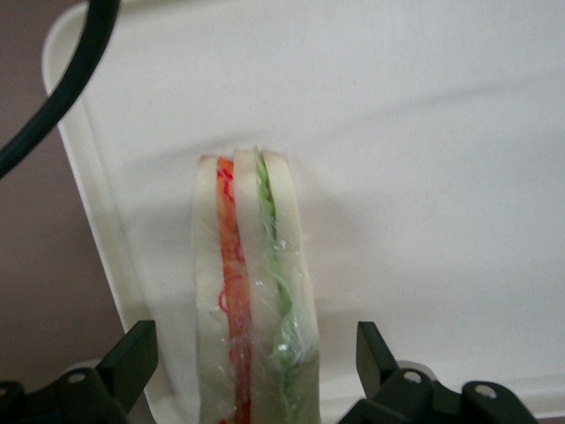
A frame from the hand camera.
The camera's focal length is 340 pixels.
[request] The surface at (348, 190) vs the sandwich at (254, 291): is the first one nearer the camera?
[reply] No
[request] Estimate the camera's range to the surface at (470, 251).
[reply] 19.3 cm or so.
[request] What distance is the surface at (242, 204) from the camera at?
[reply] Estimated at 15.1 cm.
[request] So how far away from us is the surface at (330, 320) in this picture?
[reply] Looks like 20.8 cm.
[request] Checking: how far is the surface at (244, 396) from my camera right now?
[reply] 14.5 cm, roughly.
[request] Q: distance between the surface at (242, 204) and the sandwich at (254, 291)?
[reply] Close to 3.8 cm.
